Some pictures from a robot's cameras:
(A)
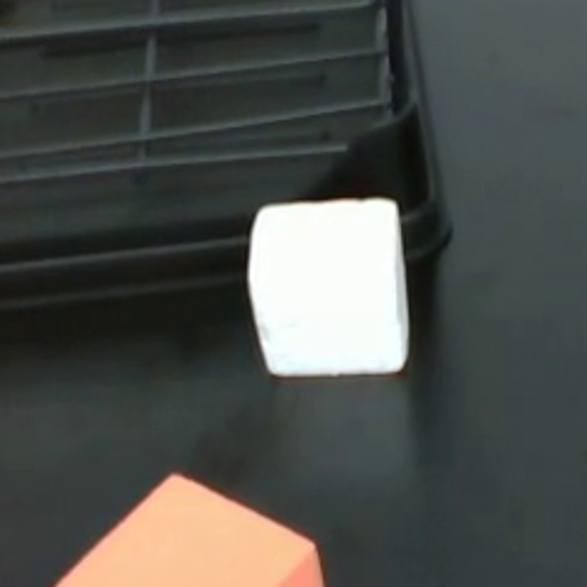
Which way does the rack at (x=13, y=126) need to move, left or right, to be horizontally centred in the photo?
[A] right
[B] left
A
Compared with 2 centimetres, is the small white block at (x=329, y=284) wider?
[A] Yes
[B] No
A
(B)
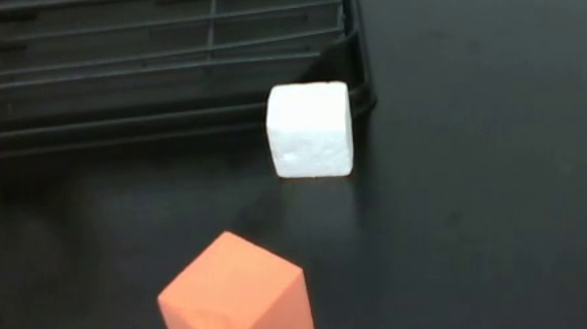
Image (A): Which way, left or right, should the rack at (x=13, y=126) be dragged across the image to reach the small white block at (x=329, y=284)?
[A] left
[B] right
B
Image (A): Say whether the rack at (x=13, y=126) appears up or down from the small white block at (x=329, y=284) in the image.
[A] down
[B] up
B
